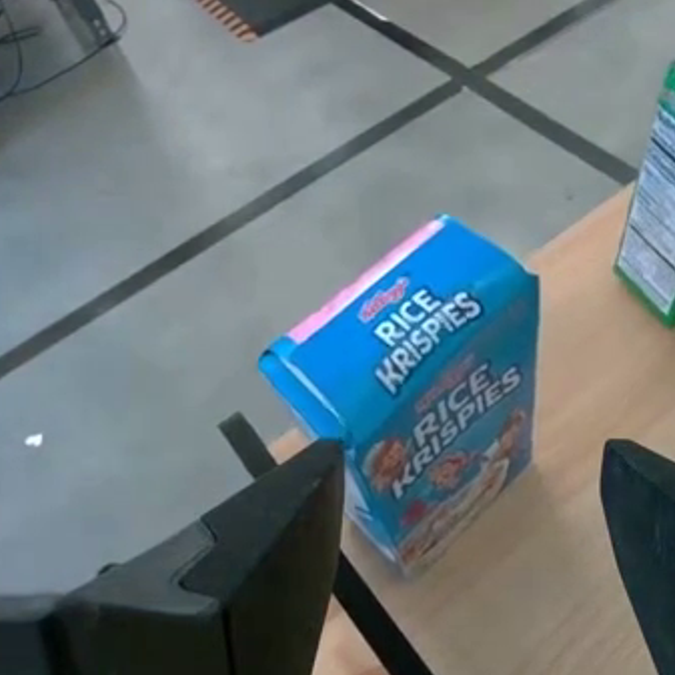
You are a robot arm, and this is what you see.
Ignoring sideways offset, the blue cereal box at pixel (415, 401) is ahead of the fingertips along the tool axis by six centimetres.
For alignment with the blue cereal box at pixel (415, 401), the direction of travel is left.
